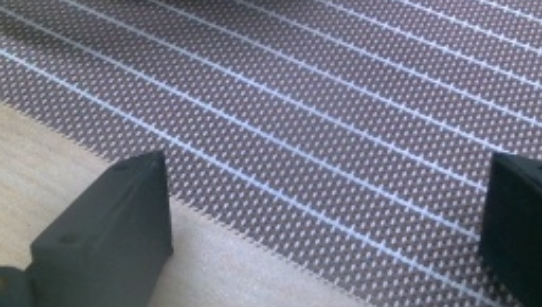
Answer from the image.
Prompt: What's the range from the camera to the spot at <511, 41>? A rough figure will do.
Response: 13 cm.

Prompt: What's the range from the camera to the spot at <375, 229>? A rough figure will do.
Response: 11 cm.

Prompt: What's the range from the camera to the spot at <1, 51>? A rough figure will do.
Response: 14 cm.

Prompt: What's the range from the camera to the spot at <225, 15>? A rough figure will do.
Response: 14 cm.

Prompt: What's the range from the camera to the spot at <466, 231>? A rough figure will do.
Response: 11 cm.

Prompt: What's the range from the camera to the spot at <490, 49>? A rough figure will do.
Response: 13 cm.

